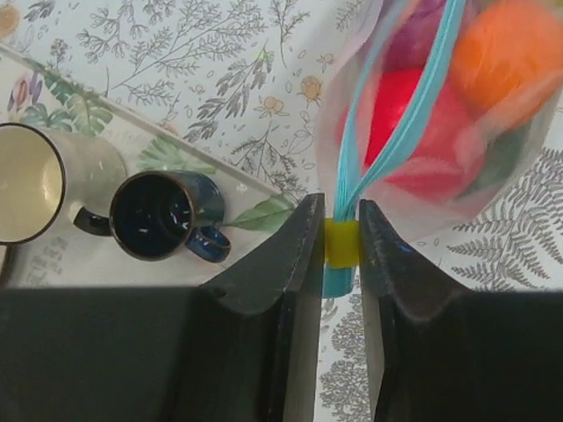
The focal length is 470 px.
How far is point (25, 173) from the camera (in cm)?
35.1
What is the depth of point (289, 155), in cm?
40.3
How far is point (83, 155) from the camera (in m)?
0.36
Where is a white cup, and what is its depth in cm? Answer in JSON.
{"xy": [42, 181], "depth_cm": 35.0}
